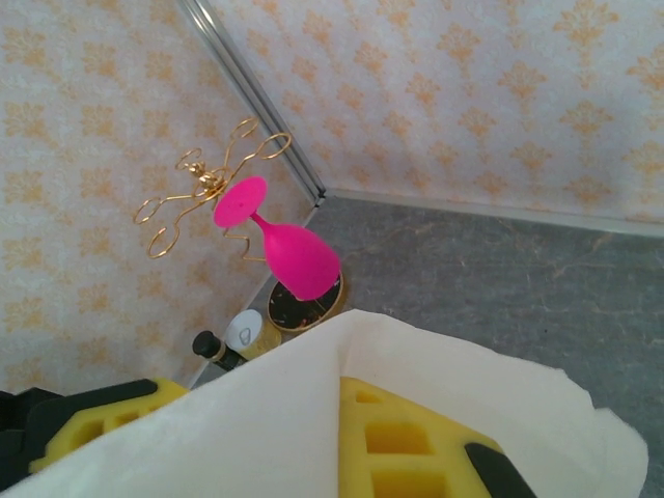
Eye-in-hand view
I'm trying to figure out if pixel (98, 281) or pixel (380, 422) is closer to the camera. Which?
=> pixel (380, 422)
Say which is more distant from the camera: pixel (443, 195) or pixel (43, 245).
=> pixel (443, 195)
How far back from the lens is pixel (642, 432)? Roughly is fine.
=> approx. 0.42 meters
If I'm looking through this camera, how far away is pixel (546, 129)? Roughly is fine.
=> approx. 0.55 meters
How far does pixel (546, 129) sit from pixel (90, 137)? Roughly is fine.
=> approx. 0.67 meters
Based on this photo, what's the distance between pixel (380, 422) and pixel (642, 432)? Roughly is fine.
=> approx. 0.50 meters
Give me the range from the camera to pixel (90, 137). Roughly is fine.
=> approx. 0.62 meters
